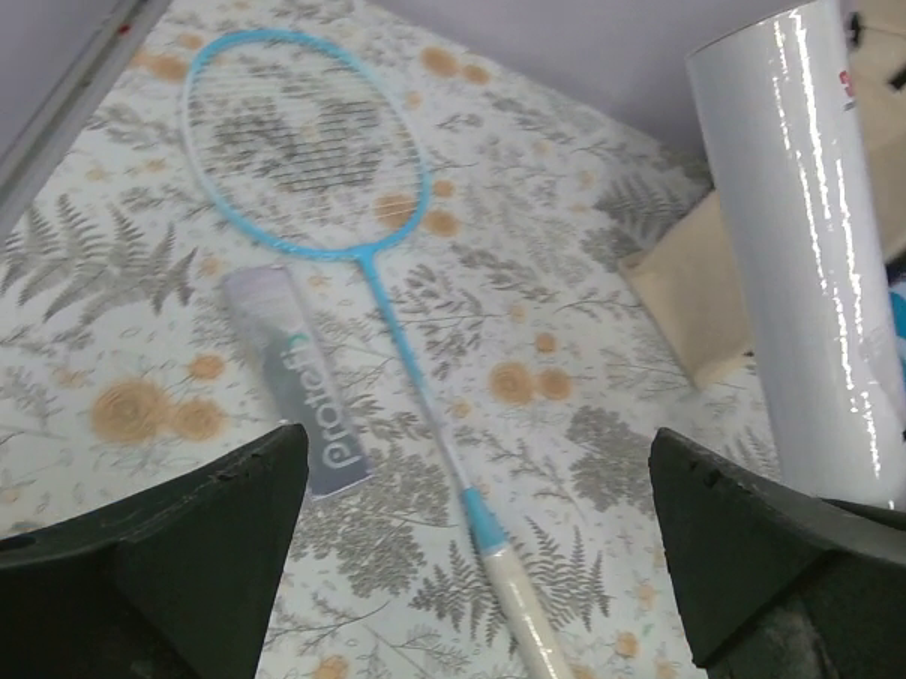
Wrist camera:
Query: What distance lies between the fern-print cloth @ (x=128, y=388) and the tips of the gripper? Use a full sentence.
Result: Distance from the claw tips to the fern-print cloth @ (x=128, y=388) is estimated at 33.4cm.
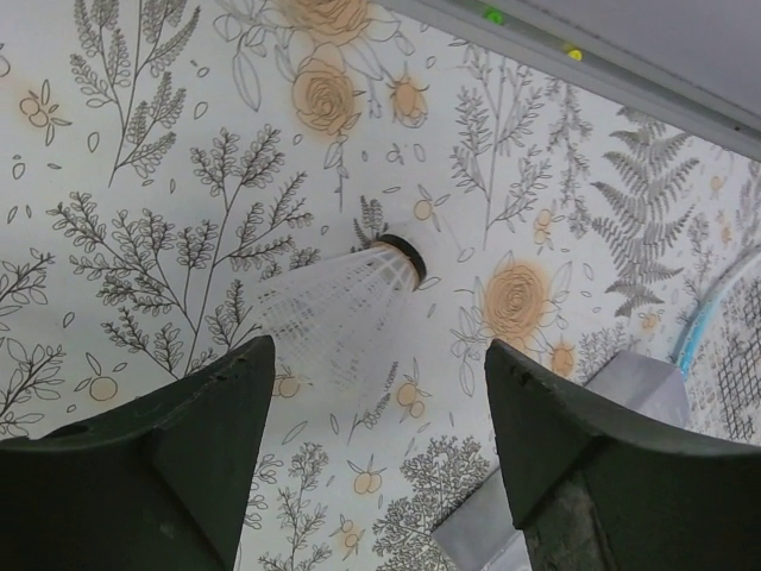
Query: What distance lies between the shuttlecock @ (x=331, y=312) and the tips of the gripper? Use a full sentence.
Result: Distance from the claw tips to the shuttlecock @ (x=331, y=312) is estimated at 5.7cm.
